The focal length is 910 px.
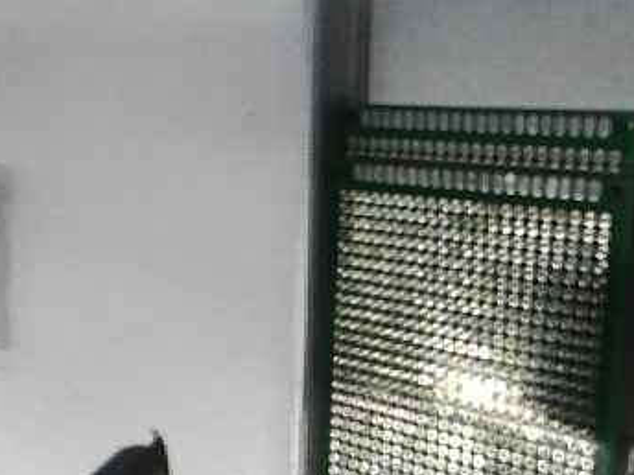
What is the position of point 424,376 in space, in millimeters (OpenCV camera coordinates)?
(20, 26, 169)

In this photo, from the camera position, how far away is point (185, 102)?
0.212 m

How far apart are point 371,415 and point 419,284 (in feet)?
0.095

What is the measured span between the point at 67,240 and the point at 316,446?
0.099 meters

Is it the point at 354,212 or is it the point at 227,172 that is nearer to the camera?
the point at 354,212

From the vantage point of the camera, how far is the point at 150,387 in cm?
22.7

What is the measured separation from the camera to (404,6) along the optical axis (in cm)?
16.8

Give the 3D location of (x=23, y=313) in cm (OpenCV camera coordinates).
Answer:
(-8.1, 2.1, 26.0)

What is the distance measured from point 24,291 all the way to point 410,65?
141 mm

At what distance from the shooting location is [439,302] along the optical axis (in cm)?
16.6

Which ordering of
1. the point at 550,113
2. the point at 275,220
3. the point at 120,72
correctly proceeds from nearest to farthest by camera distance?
the point at 550,113, the point at 275,220, the point at 120,72

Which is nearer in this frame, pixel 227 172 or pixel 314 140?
pixel 314 140

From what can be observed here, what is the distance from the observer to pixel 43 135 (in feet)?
0.814

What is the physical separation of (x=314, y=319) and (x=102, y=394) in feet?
0.275

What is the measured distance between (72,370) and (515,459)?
0.437 ft

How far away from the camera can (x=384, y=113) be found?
0.171 meters

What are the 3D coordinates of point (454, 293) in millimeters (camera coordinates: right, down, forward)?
(25, 10, 164)

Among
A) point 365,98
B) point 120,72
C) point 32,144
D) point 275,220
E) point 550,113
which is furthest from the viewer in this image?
point 32,144

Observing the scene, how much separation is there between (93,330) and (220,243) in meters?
0.053

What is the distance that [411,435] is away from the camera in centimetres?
17.2

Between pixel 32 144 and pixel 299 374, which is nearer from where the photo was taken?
pixel 299 374

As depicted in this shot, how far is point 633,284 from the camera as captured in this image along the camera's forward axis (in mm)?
142

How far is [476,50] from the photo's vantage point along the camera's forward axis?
0.158 m
